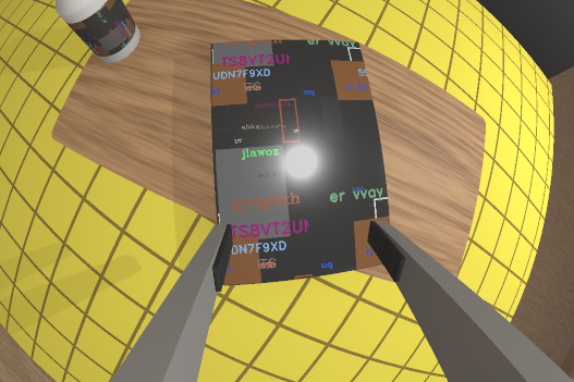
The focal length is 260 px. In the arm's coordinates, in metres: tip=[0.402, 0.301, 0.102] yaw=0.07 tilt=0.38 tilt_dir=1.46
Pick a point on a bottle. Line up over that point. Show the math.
Bottle: pixel (93, 8)
Where the gripper would land: (282, 222)
Gap right in the image ~ -0.168 m
Gap up in the image ~ 0.177 m
Image right, in the arm's axes = (cos(yaw), sin(yaw)) = (cos(0.07), sin(0.07)) = (0.998, 0.070)
Image up, in the arm's axes = (-sin(yaw), cos(yaw)) = (-0.070, 0.998)
Move = gap right * image right + gap up * image up = -0.168 * (0.998, 0.070) + 0.177 * (-0.070, 0.998) = (-0.180, 0.165) m
New position = tip + move = (0.402, 0.301) + (-0.180, 0.165) = (0.222, 0.466) m
Length of the move = sqrt((-0.180)**2 + 0.165**2) = 0.244 m
Lined up before the move (within 0.02 m)? 0.244 >= 0.02, so no
